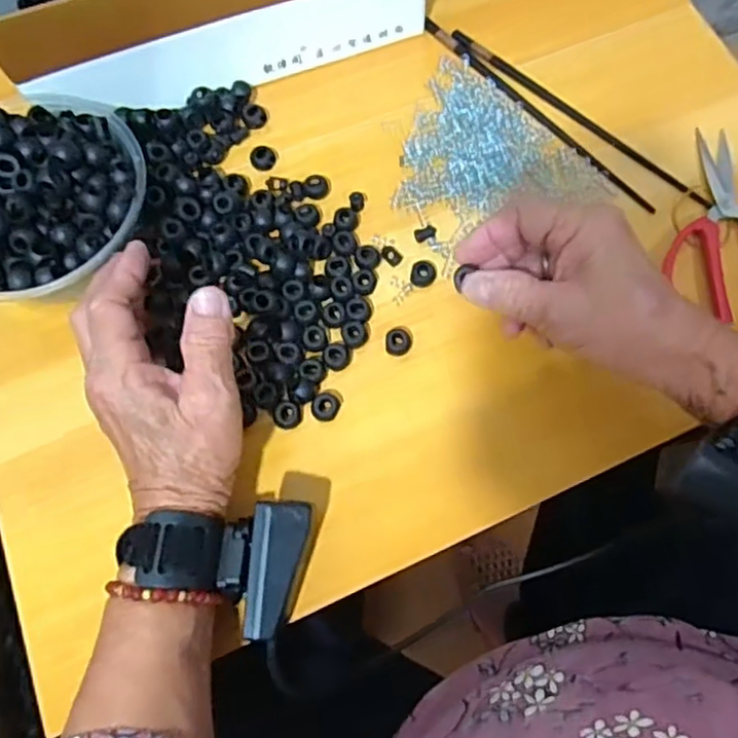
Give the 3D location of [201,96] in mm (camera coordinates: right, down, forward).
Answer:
(-120, -199, 474)

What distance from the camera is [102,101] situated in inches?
18.27

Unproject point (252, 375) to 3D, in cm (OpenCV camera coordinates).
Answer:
(-7.2, 0.4, 41.3)

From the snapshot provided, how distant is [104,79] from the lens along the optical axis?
46.2 cm

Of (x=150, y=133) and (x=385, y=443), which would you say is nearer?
(x=385, y=443)

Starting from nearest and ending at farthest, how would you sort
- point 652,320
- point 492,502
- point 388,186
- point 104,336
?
point 652,320 < point 104,336 < point 492,502 < point 388,186

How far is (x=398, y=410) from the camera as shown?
41.2 cm

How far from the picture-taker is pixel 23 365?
44.6cm

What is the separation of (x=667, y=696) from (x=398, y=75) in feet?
1.462

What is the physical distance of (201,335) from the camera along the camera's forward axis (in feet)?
1.128

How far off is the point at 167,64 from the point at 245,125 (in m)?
0.068

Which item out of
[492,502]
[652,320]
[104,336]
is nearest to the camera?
[652,320]

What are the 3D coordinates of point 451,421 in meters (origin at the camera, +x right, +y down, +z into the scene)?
(0.052, 0.033, 0.406)

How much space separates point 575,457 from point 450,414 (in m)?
0.081

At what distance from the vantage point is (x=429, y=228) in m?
0.446

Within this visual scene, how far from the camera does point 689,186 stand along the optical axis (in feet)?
1.479

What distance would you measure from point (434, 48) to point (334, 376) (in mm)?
275

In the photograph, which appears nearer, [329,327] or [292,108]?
[329,327]

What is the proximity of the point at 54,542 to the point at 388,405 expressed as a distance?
8.45 inches

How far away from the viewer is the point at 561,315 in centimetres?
31.6

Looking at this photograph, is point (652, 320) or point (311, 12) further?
point (311, 12)

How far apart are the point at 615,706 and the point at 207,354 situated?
26.8 cm

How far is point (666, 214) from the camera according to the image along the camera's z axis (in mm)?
443
